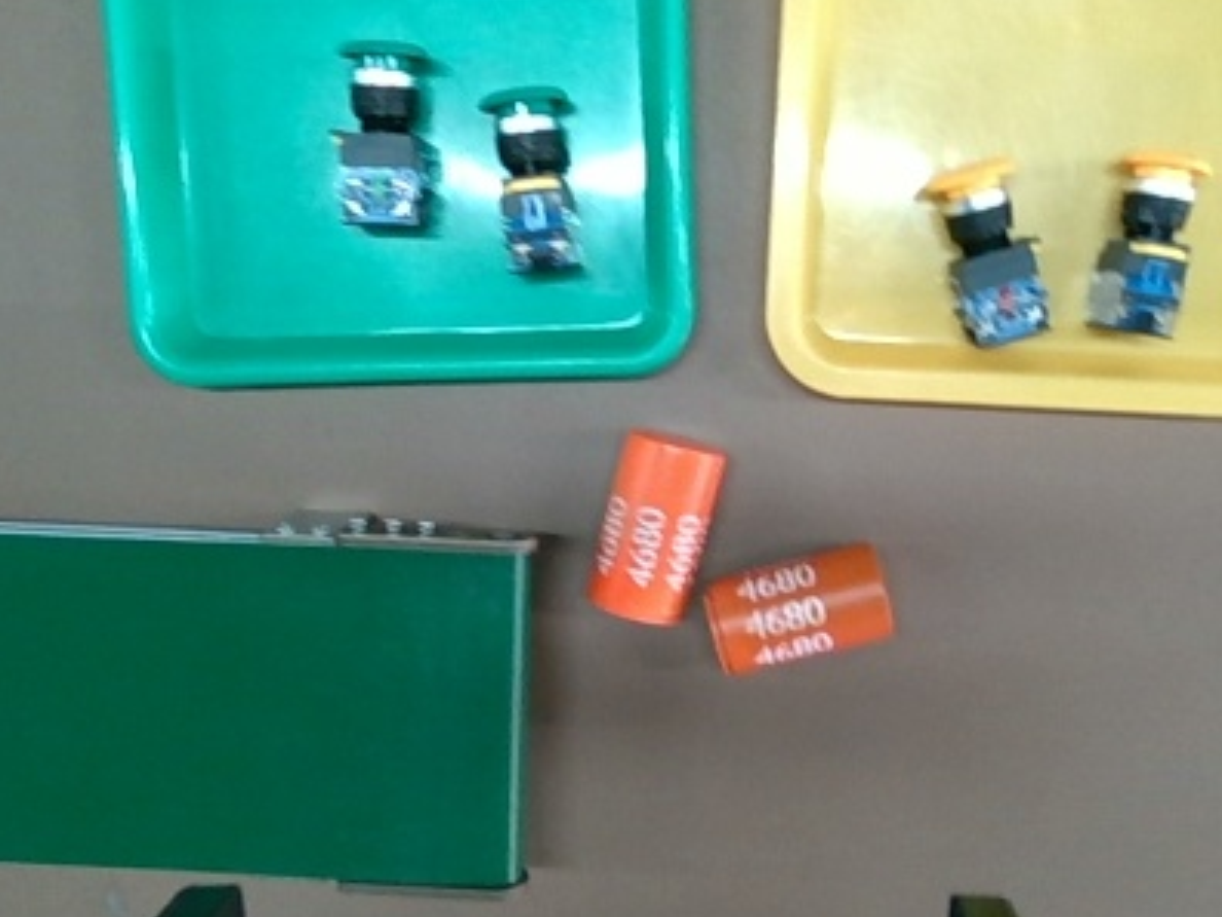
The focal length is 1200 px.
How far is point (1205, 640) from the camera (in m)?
0.574
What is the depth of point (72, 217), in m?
0.551
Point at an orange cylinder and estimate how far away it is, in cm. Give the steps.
Position in the image: (819, 606)
Opposite edges: (713, 630), (887, 588)
Apparent size = √((887 - 713)² + (630 - 588)²) = 179 px
Physical size ≈ 8.1 cm
Depth = focal length × physical size / apparent size = 1200 × 8.1 / 179 = 54.3 cm
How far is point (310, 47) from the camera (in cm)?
53.9
